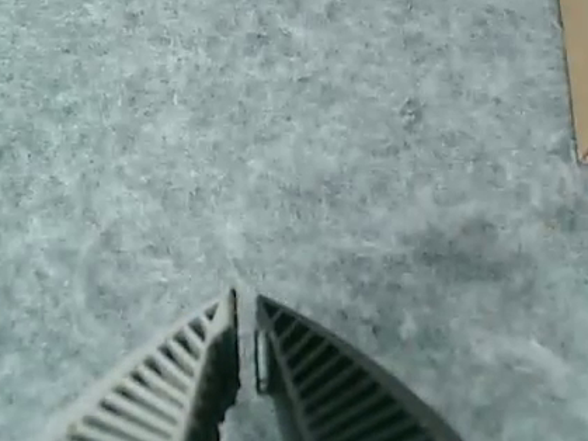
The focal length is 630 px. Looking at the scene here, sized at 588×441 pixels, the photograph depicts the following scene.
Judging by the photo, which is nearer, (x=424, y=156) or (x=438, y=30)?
(x=424, y=156)

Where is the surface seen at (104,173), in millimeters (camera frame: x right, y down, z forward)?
(-58, -14, 196)

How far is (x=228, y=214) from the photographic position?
19.1 cm

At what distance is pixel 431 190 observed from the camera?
19.8 cm

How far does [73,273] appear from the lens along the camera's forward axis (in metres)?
0.181

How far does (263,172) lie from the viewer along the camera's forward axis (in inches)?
7.81

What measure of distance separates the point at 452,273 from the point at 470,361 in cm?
2.6

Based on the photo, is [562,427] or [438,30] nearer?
[562,427]

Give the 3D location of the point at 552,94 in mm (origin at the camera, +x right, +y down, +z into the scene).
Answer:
(89, -43, 218)

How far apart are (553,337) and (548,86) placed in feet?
0.300

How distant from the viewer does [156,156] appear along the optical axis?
0.655ft

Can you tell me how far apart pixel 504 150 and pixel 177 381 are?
146mm

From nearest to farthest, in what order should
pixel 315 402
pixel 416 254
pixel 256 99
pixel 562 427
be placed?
pixel 315 402
pixel 562 427
pixel 416 254
pixel 256 99

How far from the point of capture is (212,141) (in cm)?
20.3

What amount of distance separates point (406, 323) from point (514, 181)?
0.061 metres

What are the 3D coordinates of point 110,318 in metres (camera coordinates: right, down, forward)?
(-0.050, 0.027, 0.175)

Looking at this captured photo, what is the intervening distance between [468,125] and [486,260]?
0.049m

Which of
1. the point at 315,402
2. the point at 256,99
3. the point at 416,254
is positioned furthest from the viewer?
the point at 256,99

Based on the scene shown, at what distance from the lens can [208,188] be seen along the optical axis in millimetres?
195

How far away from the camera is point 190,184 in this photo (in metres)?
0.195

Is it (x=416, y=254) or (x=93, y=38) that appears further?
(x=93, y=38)

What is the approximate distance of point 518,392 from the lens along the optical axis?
170mm

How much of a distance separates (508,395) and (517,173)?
71mm
